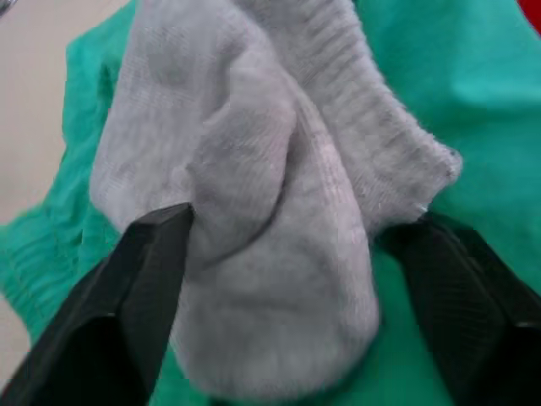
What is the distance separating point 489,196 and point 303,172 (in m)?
0.05

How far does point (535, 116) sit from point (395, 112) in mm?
35

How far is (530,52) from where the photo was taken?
0.266 ft

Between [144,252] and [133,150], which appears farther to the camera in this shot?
[133,150]

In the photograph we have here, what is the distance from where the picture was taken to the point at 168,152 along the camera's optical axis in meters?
0.11

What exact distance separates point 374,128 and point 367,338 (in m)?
0.05

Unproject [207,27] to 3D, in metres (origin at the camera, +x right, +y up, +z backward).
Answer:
(-0.018, 0.050, -0.094)

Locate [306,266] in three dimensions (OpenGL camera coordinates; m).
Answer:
(0.009, -0.016, -0.080)

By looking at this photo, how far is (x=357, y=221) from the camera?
7.8cm

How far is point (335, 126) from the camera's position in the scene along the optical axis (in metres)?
0.09

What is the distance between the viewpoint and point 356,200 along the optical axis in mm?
81

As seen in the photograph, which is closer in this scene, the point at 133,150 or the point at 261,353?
the point at 261,353

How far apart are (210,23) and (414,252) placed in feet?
0.27

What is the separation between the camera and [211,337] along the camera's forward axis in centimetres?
9.5

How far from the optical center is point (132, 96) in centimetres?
12.3

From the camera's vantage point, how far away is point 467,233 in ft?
0.23

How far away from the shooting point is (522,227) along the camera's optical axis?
0.08 metres

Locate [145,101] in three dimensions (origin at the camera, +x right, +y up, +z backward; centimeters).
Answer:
(-4.6, 3.6, -12.1)

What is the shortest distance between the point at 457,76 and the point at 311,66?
0.128 ft

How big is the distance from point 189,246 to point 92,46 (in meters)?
0.17

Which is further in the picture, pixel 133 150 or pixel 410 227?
pixel 133 150
